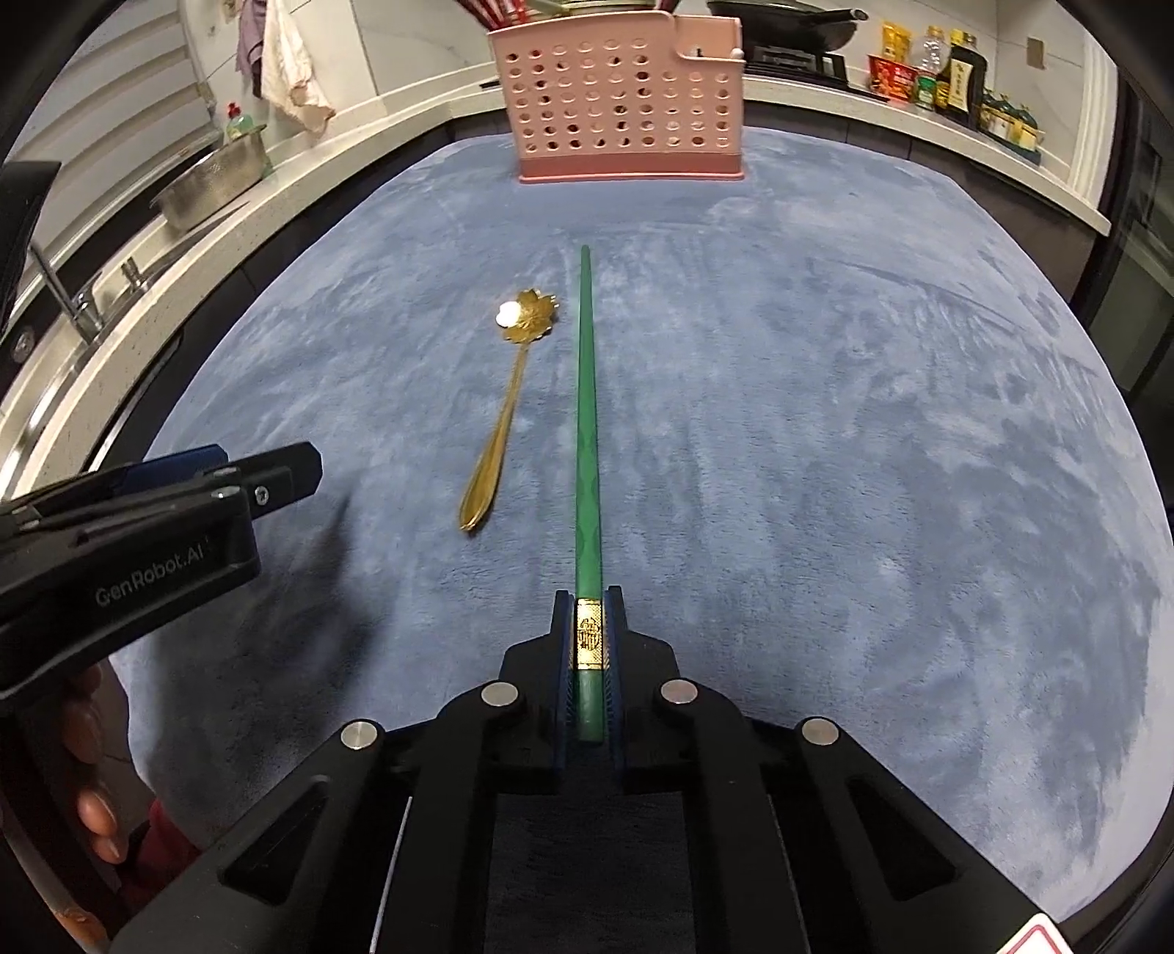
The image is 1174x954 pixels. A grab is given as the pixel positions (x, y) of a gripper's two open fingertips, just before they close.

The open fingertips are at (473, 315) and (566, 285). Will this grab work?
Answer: No

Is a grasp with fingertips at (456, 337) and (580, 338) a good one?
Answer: No

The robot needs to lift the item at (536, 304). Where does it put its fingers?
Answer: [[479, 335], [580, 306]]

